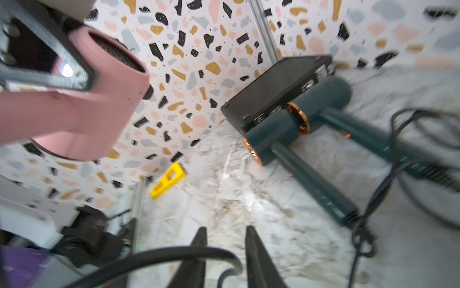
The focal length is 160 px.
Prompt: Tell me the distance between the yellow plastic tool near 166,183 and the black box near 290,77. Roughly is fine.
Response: 473 millimetres

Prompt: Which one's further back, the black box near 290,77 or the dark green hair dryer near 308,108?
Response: the black box

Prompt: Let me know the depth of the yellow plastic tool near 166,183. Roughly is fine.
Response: 516 millimetres

